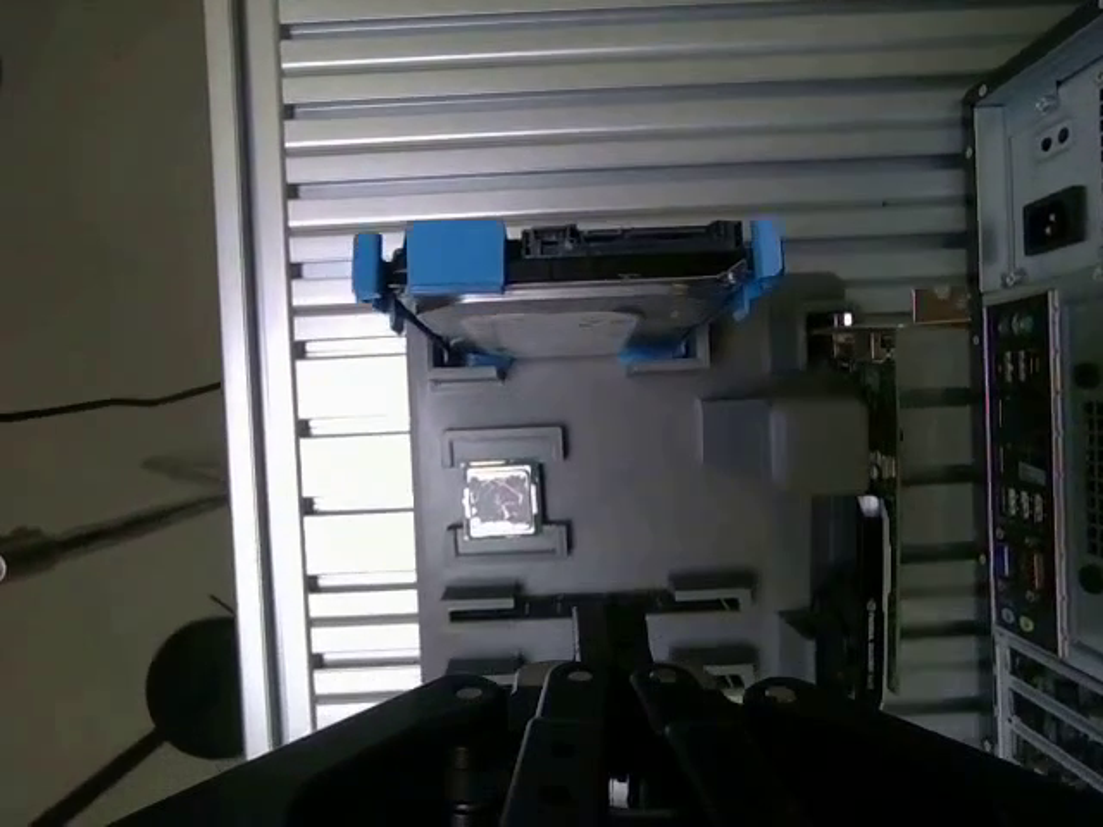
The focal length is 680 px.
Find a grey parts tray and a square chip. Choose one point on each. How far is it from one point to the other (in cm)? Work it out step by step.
Grey parts tray: pixel (655, 500), depth ~ 33.5 cm
Square chip: pixel (500, 500), depth ~ 32.4 cm
Difference across the image ~ 7.5 cm
Depth difference = 33.5 - 32.4 = 1.1 cm
Straight-line distance = sqrt(difference across the image**2 + depth difference**2) = sqrt(7.5**2 + 1.1**2) = 7.6 cm
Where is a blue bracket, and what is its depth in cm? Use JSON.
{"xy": [457, 257], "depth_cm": 18.2}
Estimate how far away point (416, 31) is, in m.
0.337
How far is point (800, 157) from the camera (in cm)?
33.8
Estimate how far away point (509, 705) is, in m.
0.113
